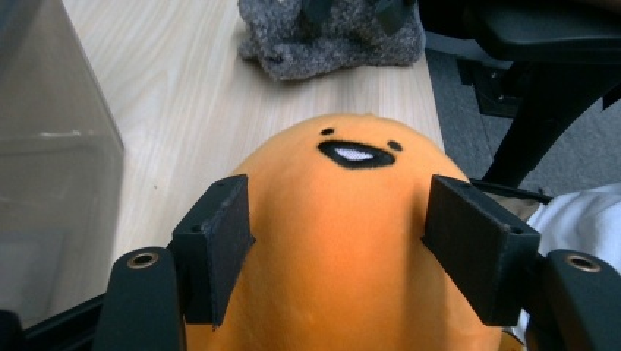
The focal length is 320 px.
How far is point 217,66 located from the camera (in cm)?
28.0

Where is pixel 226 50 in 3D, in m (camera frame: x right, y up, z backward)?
(-0.078, 0.116, -0.294)

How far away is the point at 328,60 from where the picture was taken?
0.878ft

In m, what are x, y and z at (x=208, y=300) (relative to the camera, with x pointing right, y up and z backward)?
(-0.022, -0.027, -0.068)

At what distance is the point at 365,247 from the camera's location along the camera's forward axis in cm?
8.0

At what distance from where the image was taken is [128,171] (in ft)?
0.703

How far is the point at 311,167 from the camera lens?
93 mm

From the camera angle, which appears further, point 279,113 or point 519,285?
point 279,113

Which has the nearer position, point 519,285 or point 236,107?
point 519,285

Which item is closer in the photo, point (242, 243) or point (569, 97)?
point (242, 243)

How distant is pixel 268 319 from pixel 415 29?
0.283 meters

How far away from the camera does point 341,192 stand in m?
0.086

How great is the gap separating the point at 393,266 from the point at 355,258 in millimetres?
11

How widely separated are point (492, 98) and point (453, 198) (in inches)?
56.16

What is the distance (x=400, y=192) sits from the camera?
9.1cm

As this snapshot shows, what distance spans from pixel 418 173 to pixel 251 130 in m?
0.169

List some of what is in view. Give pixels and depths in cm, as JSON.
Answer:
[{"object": "orange plush ball", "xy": [344, 242], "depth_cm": 8.0}]

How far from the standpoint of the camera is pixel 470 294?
0.239ft
